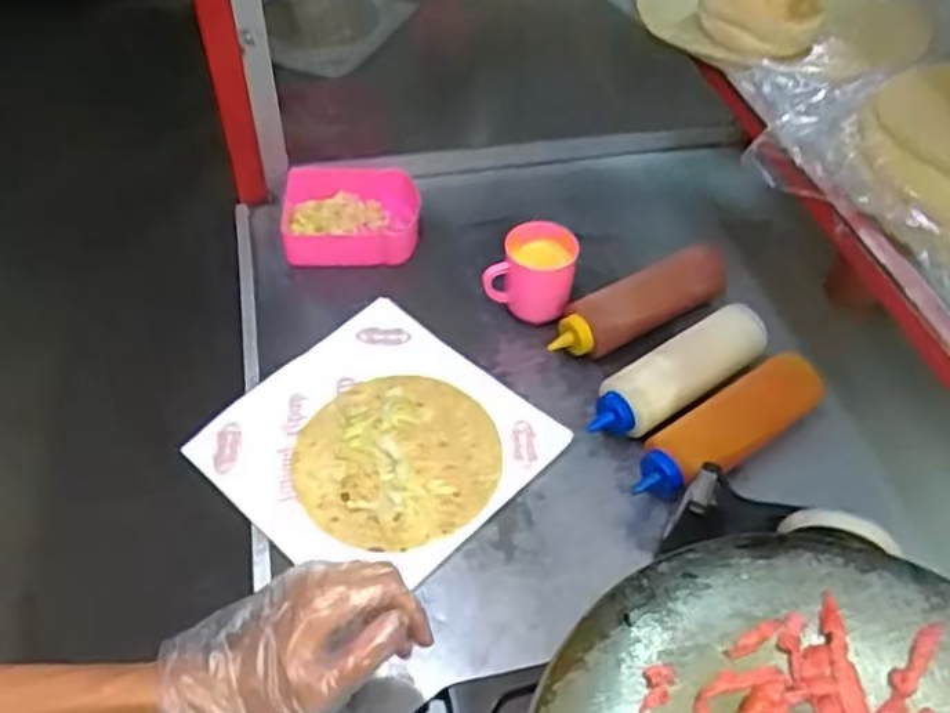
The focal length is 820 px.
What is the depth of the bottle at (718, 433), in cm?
72.5
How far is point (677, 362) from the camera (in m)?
0.733
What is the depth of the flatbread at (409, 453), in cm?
72.0
